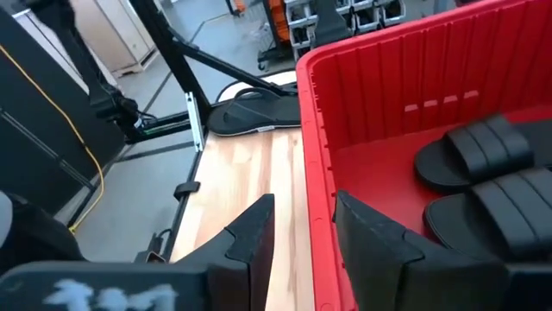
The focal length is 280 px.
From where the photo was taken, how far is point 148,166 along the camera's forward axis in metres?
2.208

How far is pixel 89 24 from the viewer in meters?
3.407

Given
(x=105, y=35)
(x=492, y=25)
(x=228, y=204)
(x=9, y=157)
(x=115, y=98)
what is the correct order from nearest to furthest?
(x=492, y=25) < (x=228, y=204) < (x=115, y=98) < (x=9, y=157) < (x=105, y=35)

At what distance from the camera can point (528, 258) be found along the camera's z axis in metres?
0.310

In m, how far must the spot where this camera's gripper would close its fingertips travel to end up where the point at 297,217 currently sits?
0.381

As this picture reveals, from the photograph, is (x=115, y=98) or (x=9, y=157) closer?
(x=115, y=98)

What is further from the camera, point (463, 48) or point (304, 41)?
point (304, 41)

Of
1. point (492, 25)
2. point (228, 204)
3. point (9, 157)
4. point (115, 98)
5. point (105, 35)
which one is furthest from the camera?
point (105, 35)

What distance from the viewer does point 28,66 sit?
196.6 centimetres

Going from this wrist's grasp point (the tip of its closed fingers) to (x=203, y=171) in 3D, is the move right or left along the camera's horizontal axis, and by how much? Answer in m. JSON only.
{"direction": "left", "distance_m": 0.180}

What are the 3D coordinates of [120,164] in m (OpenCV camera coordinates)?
(-1.347, 0.062, 2.381)

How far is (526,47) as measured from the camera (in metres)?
0.410

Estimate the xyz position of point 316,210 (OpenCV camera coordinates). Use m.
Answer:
(0.033, 0.044, 0.233)

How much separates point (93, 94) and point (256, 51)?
2.595 meters

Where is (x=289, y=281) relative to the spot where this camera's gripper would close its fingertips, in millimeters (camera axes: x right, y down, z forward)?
(7, 161, 295)

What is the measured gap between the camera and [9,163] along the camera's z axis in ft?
6.050

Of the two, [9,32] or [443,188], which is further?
[9,32]

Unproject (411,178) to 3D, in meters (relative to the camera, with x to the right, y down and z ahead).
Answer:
(0.223, 0.035, 0.459)

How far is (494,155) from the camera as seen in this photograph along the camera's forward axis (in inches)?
14.97

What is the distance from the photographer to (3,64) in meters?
1.837

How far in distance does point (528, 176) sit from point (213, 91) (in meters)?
2.713

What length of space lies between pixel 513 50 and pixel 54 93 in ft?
8.780

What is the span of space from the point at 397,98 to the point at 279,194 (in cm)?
26.8

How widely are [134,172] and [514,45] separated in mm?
2354

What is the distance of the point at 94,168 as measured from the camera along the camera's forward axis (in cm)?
234.6

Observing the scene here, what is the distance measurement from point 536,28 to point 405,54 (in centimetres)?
17.6

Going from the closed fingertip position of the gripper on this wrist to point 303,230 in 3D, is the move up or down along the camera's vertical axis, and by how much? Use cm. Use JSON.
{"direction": "down", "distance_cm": 10.1}
